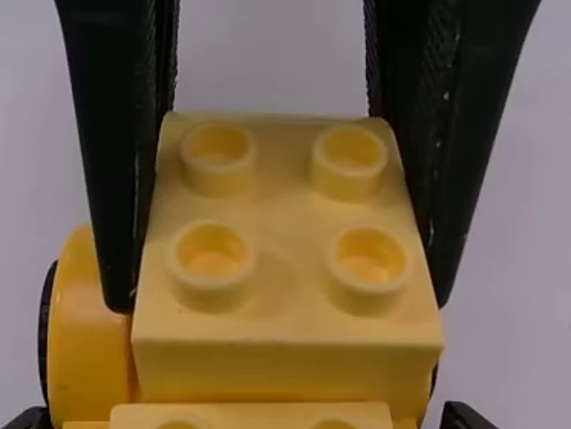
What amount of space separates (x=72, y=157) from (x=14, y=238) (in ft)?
0.095

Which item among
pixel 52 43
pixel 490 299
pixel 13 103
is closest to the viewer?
pixel 490 299

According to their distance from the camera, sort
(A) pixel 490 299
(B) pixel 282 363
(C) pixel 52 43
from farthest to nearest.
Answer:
(C) pixel 52 43 > (A) pixel 490 299 > (B) pixel 282 363

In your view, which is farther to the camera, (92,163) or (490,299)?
(490,299)

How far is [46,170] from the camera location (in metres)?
0.148

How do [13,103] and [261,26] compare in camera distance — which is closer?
[13,103]

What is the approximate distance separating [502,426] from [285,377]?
66 millimetres

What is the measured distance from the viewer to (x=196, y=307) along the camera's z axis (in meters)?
0.068

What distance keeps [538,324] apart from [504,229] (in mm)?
27

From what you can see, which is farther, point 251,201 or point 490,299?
point 490,299

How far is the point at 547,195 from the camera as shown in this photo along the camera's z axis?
0.533ft

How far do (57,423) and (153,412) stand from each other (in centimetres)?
2.5

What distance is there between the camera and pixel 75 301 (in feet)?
0.270

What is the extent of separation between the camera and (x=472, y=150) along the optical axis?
74 millimetres

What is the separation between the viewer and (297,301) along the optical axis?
0.231 feet

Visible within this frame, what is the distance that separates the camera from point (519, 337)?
130 mm

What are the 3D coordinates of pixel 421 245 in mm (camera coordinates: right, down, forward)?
(17, 4, 78)

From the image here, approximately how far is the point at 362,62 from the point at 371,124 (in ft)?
0.370

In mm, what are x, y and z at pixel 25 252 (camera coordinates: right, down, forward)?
(-58, 8, 130)

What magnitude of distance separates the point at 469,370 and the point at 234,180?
0.237ft

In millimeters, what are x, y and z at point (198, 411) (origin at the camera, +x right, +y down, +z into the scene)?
(-10, 22, 68)

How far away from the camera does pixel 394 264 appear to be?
2.91 inches

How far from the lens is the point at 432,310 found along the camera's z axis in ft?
0.236
